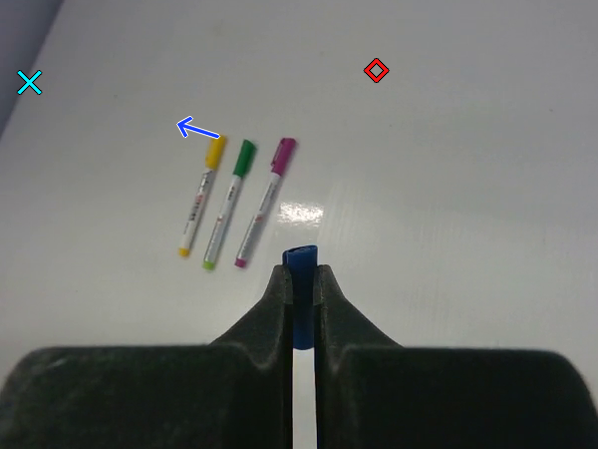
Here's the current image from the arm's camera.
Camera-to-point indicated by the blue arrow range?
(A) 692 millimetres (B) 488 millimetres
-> (B) 488 millimetres
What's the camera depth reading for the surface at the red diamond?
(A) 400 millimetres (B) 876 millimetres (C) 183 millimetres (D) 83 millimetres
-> (A) 400 millimetres
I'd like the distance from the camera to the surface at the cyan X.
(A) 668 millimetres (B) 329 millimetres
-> (A) 668 millimetres
